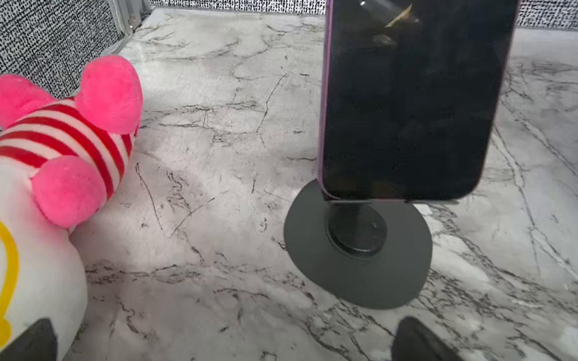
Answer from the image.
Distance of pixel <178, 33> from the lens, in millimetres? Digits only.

364

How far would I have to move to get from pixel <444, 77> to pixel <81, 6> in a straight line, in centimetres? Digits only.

40.5

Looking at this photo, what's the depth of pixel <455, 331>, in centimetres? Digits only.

20.1

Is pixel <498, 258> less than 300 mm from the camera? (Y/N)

Y

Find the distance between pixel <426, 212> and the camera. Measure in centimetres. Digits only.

24.3

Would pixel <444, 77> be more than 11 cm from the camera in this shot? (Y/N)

Y

